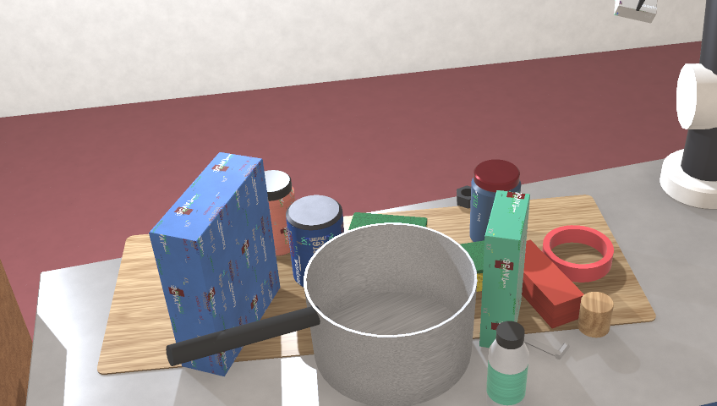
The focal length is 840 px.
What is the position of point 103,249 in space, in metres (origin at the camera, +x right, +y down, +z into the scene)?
(-0.838, 0.151, 2.758)

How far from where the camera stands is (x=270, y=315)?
109.2 centimetres

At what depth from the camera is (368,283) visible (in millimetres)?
1096

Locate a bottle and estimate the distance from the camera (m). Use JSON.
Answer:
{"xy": [507, 366], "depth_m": 0.901}

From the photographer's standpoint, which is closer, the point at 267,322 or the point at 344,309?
the point at 267,322

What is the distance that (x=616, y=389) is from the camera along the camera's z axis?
3.171ft

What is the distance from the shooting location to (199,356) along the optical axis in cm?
86.2

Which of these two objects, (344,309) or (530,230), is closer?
(344,309)

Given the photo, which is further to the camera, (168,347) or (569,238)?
(569,238)

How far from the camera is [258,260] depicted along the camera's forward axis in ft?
3.441

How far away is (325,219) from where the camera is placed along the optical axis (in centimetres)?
107.1

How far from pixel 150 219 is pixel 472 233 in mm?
1909

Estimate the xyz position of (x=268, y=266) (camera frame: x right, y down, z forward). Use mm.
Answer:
(-116, 81, 1083)

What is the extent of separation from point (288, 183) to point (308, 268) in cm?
18.8

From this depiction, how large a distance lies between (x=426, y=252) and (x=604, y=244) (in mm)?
264

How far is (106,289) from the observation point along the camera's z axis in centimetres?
115.3

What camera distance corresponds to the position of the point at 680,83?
1215mm

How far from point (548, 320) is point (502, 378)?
0.165 meters

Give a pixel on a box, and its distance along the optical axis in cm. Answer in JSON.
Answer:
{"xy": [503, 262], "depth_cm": 94.2}
